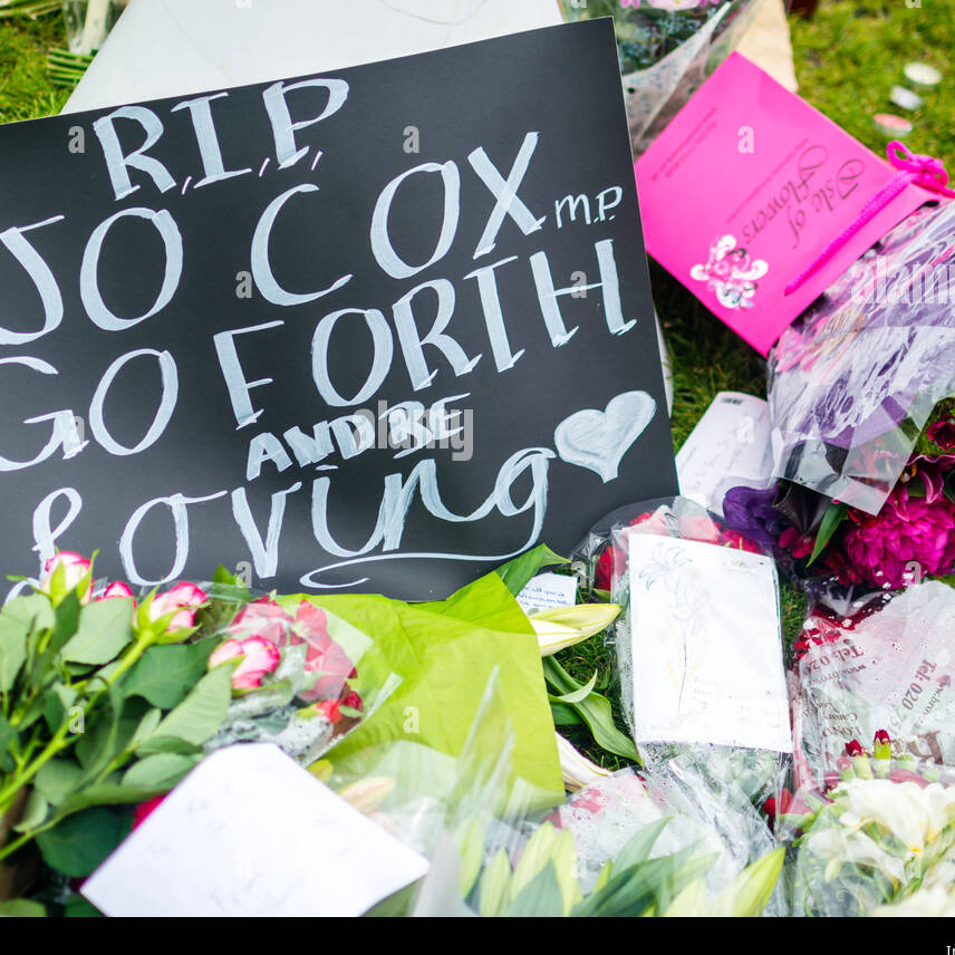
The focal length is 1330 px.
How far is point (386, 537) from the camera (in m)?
1.04
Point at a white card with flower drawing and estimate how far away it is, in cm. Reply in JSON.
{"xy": [704, 645], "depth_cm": 100.8}
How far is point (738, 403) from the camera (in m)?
1.29
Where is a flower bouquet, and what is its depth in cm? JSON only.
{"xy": [902, 837], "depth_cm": 85.4}
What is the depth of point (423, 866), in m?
0.75
